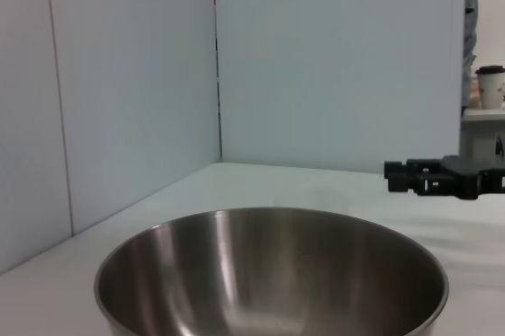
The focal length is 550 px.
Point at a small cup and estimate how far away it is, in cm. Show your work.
Position in the image: (489, 87)
Edges: (490, 66), (490, 109)
Apparent span = 109 − 66 = 43 px
Physical span ≈ 12.9 cm
Depth = focal length × physical span / apparent span = 550 × 12.9 / 43 = 165.0 cm
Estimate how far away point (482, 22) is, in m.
2.004
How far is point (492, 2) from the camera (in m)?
1.976
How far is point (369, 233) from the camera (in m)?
0.406
